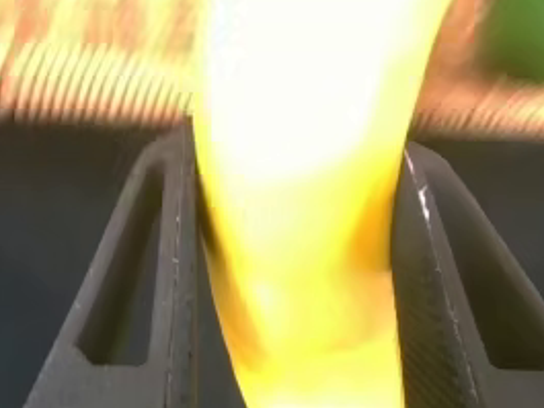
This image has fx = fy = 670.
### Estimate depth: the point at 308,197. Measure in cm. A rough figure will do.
11

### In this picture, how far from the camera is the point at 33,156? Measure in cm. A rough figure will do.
23

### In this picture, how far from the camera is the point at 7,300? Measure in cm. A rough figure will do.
24

